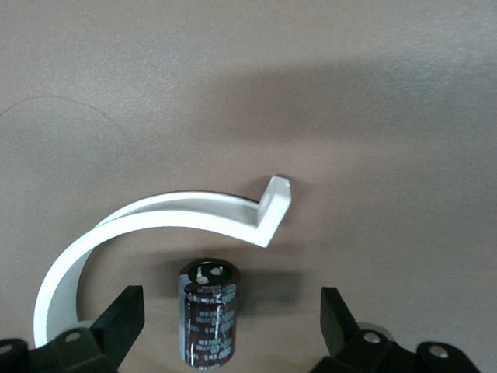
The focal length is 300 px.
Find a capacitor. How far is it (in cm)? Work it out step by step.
Pixel: (207, 281)
Edges: (180, 314), (236, 314)
Apparent size = 236 - 180 = 56 px
Real size ≈ 2.7 cm
Depth = focal length × real size / apparent size = 300 × 2.7 / 56 = 14.5 cm
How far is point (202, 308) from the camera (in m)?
0.14
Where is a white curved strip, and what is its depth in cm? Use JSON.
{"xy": [247, 221], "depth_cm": 13.1}
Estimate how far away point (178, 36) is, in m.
0.13
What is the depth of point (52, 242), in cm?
16.2
